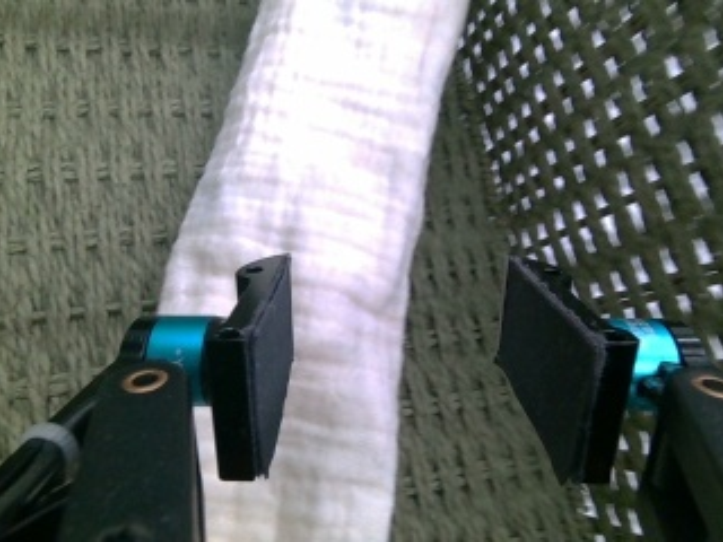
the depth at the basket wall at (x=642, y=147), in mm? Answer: 153 millimetres.
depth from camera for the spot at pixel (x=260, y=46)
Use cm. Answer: 17.2 centimetres.
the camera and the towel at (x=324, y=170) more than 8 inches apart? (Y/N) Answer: N.
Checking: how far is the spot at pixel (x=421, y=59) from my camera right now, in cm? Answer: 17.7 centimetres.
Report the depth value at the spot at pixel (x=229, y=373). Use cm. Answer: 7.3 centimetres.
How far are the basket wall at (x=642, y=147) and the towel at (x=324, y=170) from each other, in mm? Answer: 100 millimetres.
